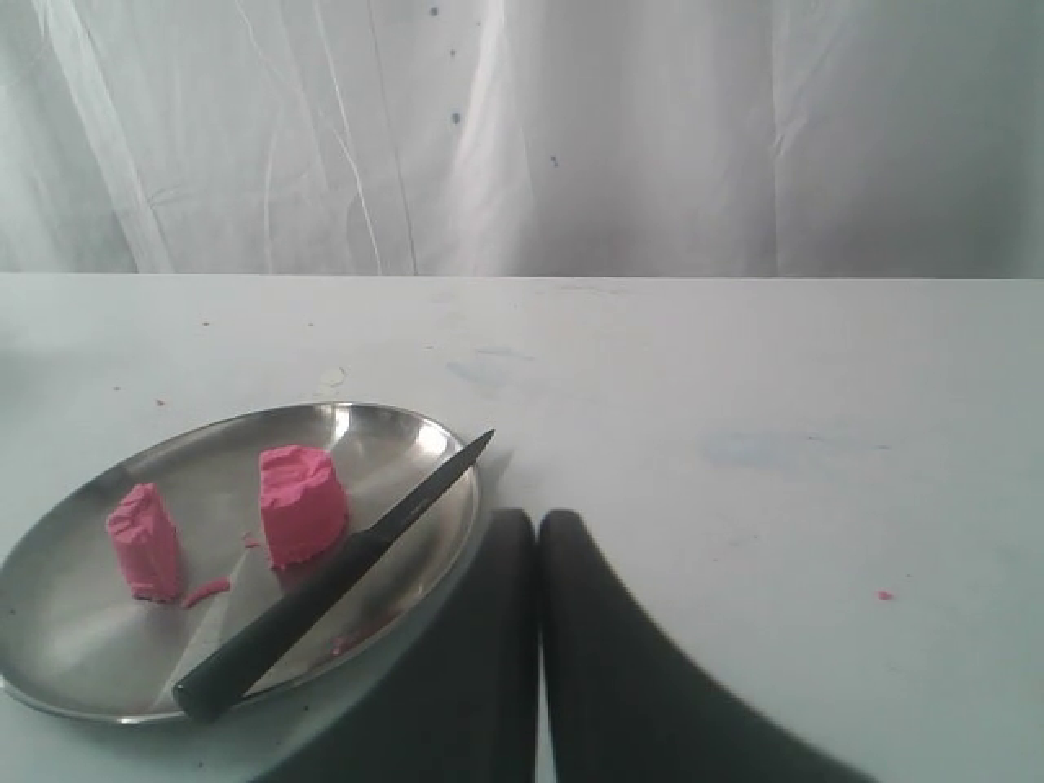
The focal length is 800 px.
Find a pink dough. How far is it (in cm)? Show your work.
Position in the image: (302, 493)
Edges: (262, 511), (345, 495)
Apparent span = √((345 − 262)² + (511 − 495)²) = 85 px
True span ≈ 4.8 cm
Distance = focal length × true span ÷ apparent span = 800 × 4.8 ÷ 85 = 45.2 cm
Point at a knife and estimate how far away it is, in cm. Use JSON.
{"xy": [212, 689], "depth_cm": 32.2}
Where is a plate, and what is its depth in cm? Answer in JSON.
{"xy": [92, 653], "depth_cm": 38.2}
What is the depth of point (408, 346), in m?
0.679
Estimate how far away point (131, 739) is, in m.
0.340
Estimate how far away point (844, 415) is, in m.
0.514
